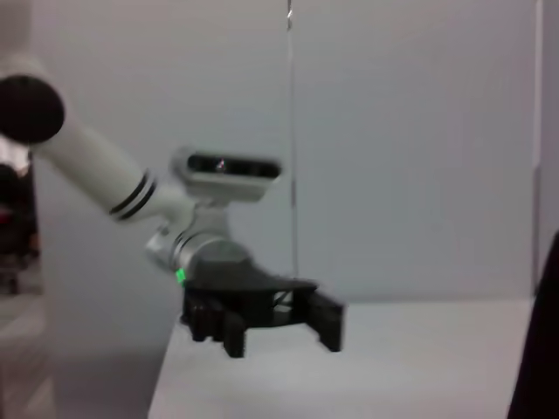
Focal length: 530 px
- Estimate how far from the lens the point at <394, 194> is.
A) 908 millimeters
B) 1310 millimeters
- A
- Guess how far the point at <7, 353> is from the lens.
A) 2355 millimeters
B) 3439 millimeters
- A
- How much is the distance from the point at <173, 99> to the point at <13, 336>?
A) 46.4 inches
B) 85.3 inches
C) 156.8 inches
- B
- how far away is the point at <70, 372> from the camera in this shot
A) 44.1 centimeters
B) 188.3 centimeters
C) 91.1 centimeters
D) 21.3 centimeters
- C
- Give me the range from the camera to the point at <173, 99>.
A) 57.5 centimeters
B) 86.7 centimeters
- B
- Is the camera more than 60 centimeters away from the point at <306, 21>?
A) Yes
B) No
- A
